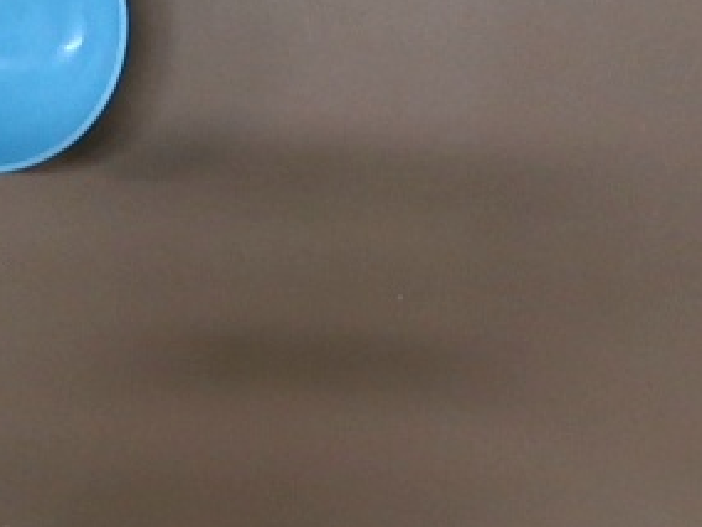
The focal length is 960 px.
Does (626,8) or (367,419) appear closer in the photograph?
(626,8)

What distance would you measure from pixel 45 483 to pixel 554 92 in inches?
13.28

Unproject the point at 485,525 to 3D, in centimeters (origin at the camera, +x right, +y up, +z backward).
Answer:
(7.4, -14.4, -52.6)

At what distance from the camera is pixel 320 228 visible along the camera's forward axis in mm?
480

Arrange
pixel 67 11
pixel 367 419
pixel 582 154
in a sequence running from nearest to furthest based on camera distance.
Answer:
pixel 67 11
pixel 582 154
pixel 367 419

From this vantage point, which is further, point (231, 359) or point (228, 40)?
point (231, 359)

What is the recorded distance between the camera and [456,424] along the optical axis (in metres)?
0.51

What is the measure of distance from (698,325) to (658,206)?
0.07m

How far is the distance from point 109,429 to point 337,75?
22.2 centimetres

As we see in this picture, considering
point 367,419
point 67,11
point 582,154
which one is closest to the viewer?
point 67,11

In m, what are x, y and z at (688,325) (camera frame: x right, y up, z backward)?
(0.174, -0.032, -0.496)

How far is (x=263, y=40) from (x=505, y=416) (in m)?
0.23

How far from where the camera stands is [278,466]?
0.52 meters

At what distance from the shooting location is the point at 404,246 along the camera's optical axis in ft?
1.58

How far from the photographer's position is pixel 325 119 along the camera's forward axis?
1.525 ft

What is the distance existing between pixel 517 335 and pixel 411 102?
0.13 m

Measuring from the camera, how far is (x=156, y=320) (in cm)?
49.2

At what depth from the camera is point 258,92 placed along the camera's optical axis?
46.1cm

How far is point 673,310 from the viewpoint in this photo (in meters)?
0.49

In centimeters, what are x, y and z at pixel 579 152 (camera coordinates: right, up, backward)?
(11.2, 5.4, -47.1)

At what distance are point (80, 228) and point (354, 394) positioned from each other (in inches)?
6.48

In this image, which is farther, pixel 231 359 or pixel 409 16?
pixel 231 359

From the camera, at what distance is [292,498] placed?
52.1 cm
